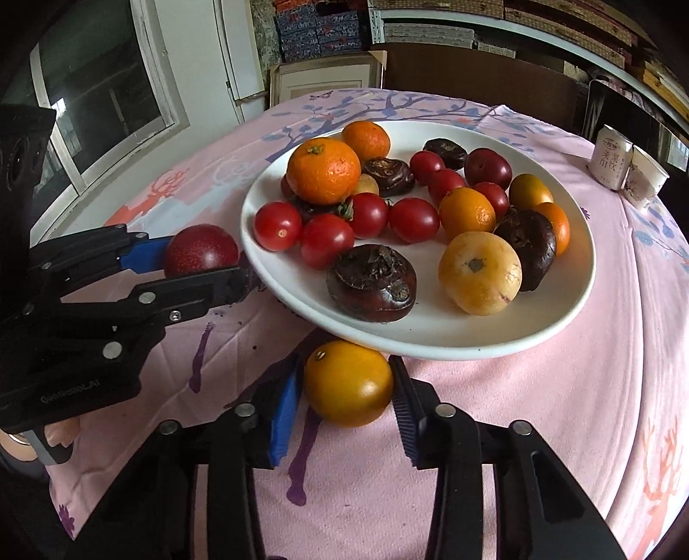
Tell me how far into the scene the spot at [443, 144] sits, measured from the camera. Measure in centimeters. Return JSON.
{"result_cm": 21}
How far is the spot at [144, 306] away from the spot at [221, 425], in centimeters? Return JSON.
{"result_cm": 5}
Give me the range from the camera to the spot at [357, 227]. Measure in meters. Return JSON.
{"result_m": 0.15}
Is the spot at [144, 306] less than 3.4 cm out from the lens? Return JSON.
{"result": false}
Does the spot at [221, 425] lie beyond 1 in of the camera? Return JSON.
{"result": true}
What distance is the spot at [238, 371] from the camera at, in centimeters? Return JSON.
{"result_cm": 13}
